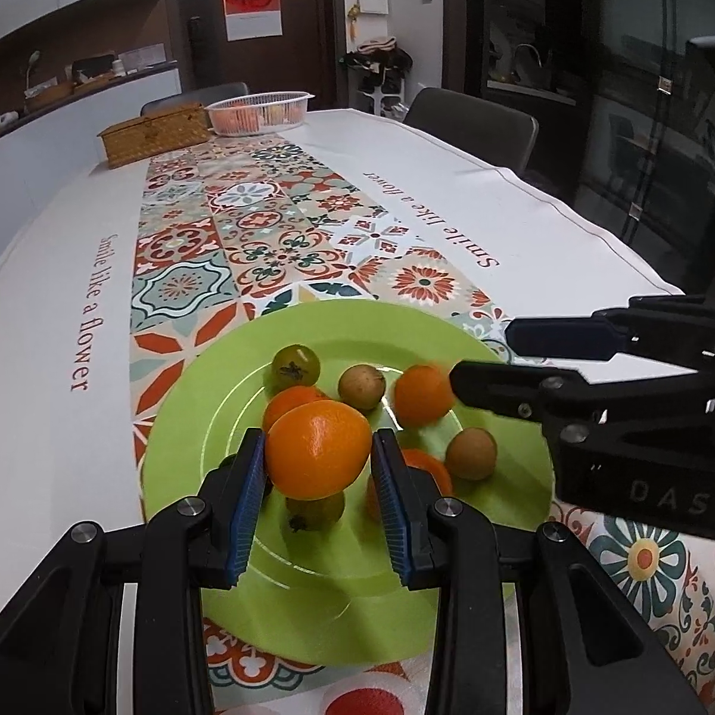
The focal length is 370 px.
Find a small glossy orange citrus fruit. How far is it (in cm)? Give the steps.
Position in the image: (317, 447)
Edges: (307, 403), (329, 495)
Span in pixels = sqrt((329 - 307)^2 + (495 - 403)^2) = 95 px
True span: about 2.9 cm
Distance = focal length * true span / span in pixels = 370 * 2.9 / 95 = 11.3 cm
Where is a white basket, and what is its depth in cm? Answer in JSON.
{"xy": [278, 111], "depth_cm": 71.3}
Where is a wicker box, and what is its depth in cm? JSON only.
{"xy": [175, 127], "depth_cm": 68.9}
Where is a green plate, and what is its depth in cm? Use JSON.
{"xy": [314, 597], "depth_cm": 13.4}
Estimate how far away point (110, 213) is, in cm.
48.1
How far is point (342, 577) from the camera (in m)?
0.14
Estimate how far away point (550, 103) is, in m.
1.63
